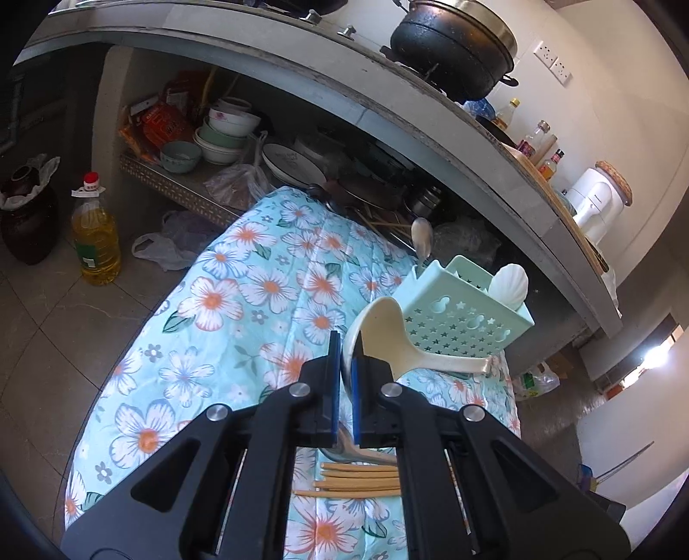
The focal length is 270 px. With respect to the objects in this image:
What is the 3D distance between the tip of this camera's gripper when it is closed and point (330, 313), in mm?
187

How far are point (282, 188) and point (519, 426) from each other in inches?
25.39

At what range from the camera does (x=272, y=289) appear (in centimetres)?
29.0

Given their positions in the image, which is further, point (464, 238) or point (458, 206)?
point (458, 206)

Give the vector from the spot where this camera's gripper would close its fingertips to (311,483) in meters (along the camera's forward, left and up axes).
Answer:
(0.037, 0.029, -0.138)

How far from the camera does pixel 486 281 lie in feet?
1.065

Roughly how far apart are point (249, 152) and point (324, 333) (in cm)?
53.3

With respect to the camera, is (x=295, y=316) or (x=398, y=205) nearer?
(x=295, y=316)

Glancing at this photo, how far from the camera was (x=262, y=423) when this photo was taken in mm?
62

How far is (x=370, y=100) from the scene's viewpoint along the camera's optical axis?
1.007ft

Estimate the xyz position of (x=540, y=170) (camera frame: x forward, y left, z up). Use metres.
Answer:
(0.733, -0.721, 0.386)

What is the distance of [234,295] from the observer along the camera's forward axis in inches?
10.02

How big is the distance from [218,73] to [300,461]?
990 millimetres

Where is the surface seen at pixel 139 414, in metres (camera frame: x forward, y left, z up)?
(0.135, 0.161, -0.109)

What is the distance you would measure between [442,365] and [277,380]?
14.7 centimetres

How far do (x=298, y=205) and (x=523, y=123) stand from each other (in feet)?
2.869

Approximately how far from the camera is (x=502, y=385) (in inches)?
16.04

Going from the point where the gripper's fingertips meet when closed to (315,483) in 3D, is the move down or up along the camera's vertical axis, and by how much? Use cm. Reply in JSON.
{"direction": "down", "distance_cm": 13.7}

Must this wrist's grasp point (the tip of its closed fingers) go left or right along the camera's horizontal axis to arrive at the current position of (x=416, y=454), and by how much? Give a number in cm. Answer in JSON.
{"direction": "right", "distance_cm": 1.7}

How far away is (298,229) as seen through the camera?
1.292 feet

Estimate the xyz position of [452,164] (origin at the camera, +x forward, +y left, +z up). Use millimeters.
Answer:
(344, -157, 162)

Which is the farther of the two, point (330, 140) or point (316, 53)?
point (330, 140)

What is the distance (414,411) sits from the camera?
0.068 metres

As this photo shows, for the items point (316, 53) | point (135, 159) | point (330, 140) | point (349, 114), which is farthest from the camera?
point (330, 140)

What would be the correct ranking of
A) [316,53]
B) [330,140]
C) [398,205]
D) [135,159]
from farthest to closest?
1. [398,205]
2. [330,140]
3. [135,159]
4. [316,53]

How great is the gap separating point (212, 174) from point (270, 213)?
12.67 inches

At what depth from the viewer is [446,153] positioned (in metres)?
0.336
